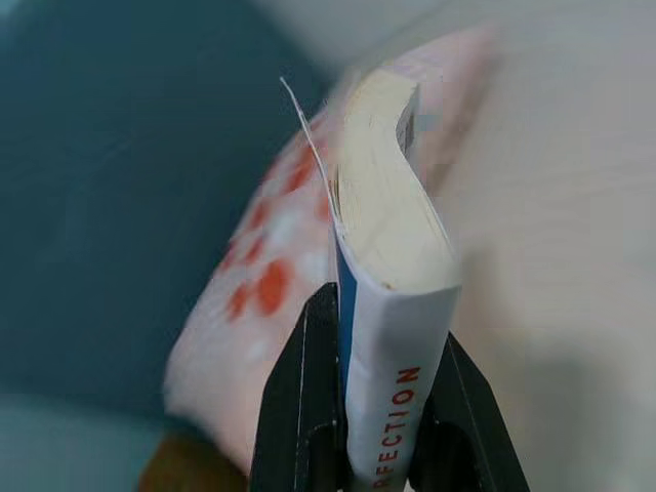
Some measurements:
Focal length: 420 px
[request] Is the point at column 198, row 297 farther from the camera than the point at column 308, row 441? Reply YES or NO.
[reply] YES
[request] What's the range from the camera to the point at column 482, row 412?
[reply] That's 68mm.
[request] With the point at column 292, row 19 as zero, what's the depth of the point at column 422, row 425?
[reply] Roughly -857mm.
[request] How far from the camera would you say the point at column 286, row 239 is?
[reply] 541mm from the camera.
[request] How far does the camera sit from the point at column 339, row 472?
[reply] Around 66mm.
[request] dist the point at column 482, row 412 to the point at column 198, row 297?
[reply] Somewhere around 745mm.
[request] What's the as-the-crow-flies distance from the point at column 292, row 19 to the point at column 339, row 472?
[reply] ~1017mm
